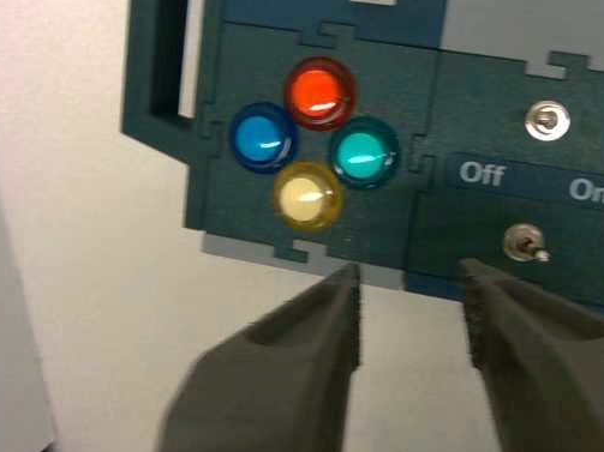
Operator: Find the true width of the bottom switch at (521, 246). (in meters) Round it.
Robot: 0.02 m
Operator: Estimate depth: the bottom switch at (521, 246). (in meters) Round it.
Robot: 0.23 m
